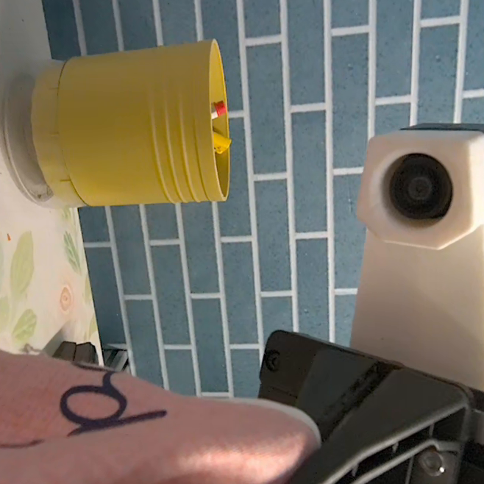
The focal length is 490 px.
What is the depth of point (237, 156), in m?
0.51
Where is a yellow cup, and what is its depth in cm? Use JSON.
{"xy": [129, 129], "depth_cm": 34.3}
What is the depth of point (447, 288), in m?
0.15
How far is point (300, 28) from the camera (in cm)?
46.3
